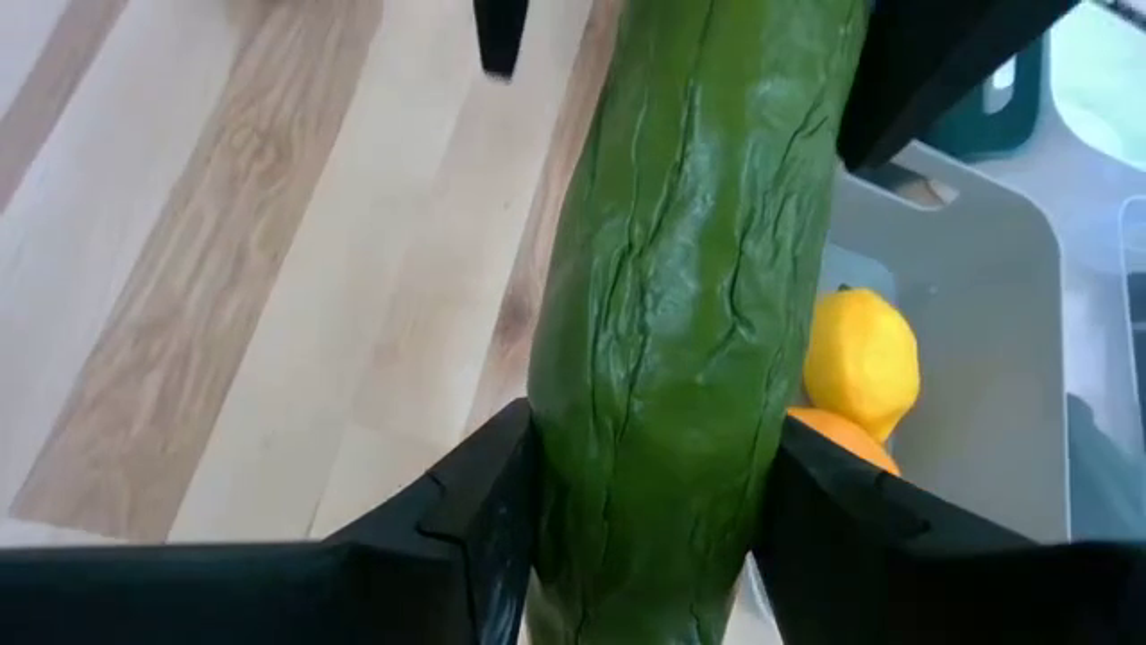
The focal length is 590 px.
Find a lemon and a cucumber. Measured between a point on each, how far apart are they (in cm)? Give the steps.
Lemon: at (862, 364), depth ≈ 25.4 cm
Cucumber: at (670, 339), depth ≈ 8.0 cm
Difference across the image ≈ 11.2 cm
Depth difference = 25.4 − 8.0 = 17.4 cm
Distance = √(difference across the image² + depth difference²) = √(11.2² + 17.4²) = 20.7 cm
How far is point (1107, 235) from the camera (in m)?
0.35
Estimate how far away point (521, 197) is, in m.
0.27
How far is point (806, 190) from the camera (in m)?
0.08
